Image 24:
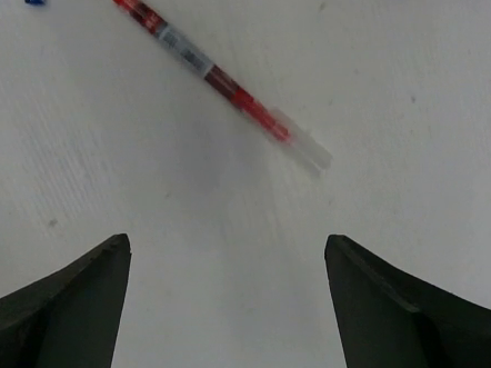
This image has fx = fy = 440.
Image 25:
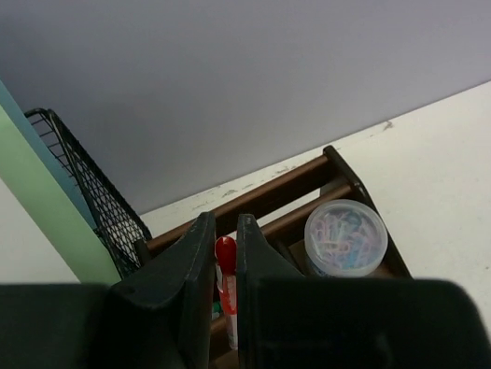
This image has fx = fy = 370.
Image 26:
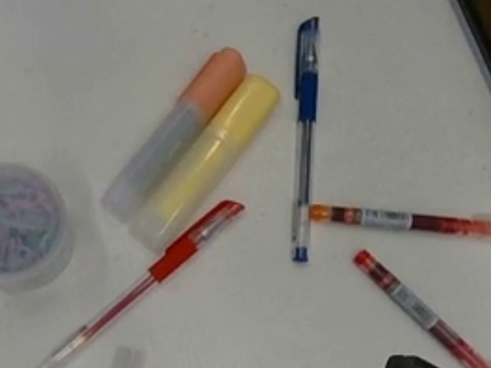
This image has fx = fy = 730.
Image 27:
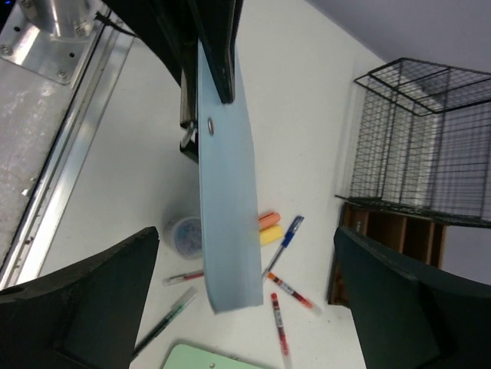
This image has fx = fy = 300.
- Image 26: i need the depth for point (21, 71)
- 428 mm.
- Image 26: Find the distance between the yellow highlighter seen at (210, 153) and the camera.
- 418 mm.
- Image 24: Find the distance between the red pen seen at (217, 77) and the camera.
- 223 mm.
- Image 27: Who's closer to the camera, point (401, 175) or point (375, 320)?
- Point (375, 320).
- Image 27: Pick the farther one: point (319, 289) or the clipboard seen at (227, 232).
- Point (319, 289).
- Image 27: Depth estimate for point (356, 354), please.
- 610 mm.
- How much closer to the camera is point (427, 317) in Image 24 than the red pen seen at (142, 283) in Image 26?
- 327 mm.
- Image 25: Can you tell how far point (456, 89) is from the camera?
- 496 mm.
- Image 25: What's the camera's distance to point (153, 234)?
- 446 mm.
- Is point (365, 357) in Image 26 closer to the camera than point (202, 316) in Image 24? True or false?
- False.
